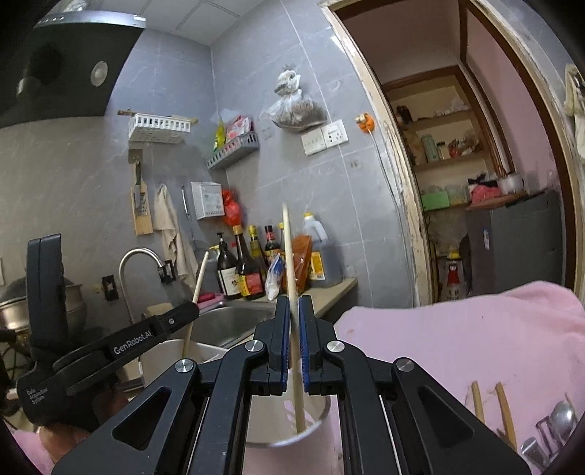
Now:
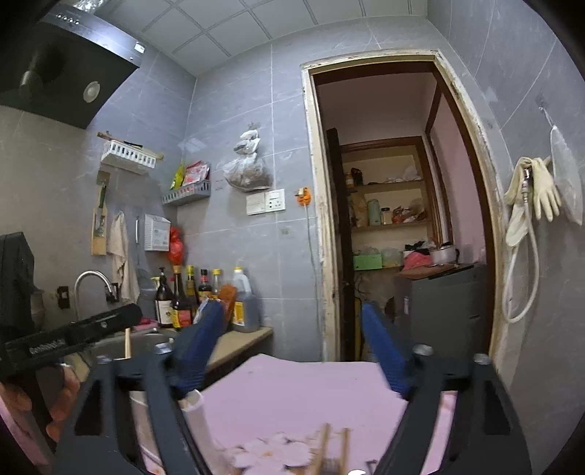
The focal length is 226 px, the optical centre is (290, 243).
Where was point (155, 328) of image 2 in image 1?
[222, 301]
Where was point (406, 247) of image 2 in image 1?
[469, 181]
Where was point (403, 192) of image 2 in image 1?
[453, 125]
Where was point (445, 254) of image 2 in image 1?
[513, 182]
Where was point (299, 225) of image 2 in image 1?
[369, 154]
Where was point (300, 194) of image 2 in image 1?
[361, 120]
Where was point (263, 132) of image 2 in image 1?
[301, 71]
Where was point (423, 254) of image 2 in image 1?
[488, 187]
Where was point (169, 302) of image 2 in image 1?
[234, 269]
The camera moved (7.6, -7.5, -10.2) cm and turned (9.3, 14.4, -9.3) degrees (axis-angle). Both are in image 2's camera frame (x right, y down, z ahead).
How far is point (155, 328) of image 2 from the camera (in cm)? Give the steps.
Match in image 1: (222, 301)
Lens distortion: too large to triangulate
Estimated depth ≈ 78.1 cm
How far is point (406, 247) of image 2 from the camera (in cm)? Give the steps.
Match in image 1: (469, 181)
Lens distortion: too large to triangulate
Estimated depth ≈ 181.0 cm
